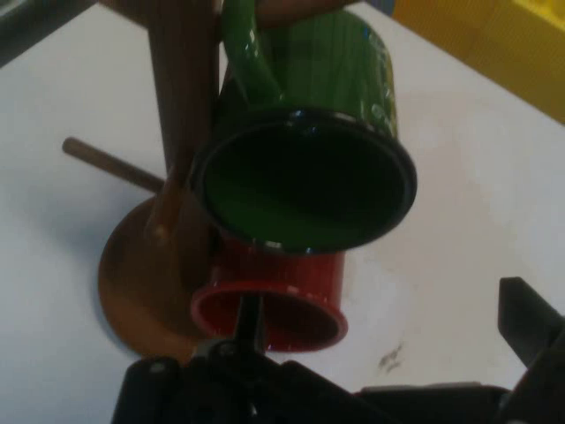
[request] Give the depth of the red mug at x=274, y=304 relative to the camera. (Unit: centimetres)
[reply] approximately 36.9 cm
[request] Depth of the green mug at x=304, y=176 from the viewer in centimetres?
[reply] approximately 24.8 cm
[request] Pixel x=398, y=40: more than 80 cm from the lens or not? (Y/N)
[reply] N
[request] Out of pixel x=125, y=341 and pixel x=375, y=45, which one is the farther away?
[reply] pixel x=125, y=341
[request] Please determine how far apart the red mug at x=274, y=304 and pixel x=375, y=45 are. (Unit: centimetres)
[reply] approximately 20.4 cm
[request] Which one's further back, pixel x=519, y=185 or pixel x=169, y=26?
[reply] pixel x=519, y=185
